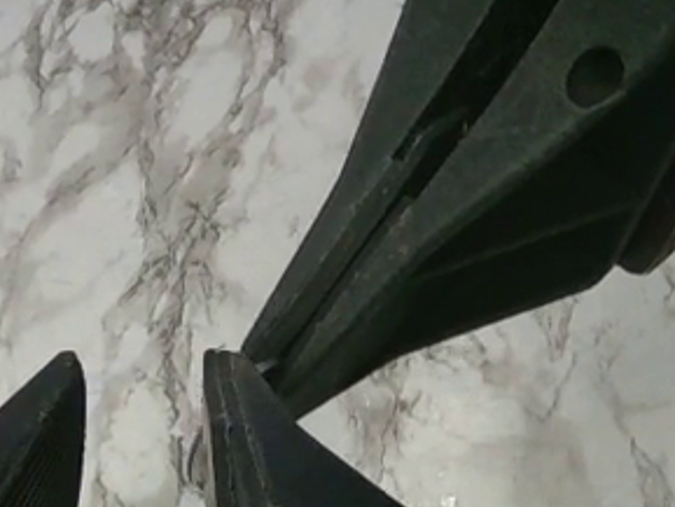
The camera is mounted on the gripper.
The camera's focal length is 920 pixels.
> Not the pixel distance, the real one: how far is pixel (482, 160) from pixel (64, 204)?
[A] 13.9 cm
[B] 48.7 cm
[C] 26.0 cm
B
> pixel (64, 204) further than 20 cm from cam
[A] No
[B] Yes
B
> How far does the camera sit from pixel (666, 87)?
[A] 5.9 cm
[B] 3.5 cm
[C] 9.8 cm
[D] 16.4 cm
D
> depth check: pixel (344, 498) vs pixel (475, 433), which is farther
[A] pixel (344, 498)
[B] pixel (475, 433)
B
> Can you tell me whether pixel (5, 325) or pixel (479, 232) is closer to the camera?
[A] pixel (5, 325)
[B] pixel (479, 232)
B
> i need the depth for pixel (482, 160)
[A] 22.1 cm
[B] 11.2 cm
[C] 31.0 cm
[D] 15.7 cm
D
